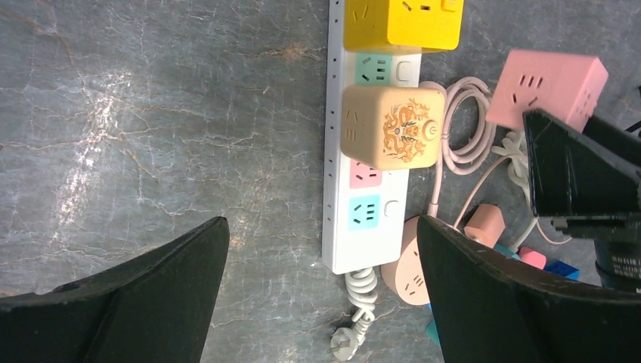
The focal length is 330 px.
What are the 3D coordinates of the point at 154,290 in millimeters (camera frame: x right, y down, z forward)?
(-44, 28, 84)

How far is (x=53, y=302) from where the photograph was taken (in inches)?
2.22

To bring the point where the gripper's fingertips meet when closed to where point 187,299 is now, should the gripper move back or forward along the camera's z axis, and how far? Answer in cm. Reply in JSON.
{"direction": "back", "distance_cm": 4.6}

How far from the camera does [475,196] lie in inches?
15.98

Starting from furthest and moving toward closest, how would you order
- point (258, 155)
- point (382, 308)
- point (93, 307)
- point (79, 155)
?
point (382, 308) > point (258, 155) > point (79, 155) > point (93, 307)

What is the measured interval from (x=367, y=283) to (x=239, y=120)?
19.9cm

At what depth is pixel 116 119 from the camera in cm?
22.6

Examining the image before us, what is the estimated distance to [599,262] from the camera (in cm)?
25.0

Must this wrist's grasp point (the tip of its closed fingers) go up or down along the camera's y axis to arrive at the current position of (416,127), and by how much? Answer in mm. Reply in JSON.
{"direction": "up", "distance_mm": 57}

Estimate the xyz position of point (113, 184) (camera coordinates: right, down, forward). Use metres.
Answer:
(-0.155, 0.002, 0.237)

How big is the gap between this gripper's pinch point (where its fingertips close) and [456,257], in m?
0.063

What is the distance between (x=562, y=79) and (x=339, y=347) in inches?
12.72

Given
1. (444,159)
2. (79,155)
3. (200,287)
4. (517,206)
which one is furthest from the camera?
(517,206)

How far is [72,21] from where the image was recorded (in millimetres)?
202

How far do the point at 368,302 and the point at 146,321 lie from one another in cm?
28.5

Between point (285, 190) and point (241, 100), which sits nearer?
point (241, 100)

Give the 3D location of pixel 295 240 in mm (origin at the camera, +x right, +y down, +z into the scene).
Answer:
(-29, 55, 314)

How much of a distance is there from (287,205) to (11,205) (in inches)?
7.61

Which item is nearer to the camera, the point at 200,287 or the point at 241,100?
the point at 200,287

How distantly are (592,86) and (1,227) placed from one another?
0.421 m

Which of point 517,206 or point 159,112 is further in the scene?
point 517,206

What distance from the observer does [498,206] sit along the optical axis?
42.6 cm

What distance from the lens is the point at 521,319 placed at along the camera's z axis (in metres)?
0.070

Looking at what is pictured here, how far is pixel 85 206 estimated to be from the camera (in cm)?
23.3

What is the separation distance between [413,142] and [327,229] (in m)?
0.122

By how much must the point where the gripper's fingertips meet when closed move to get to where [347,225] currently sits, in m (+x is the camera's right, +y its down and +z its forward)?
(0.022, 0.021, 0.148)

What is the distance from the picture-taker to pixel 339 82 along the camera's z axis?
25.9 cm
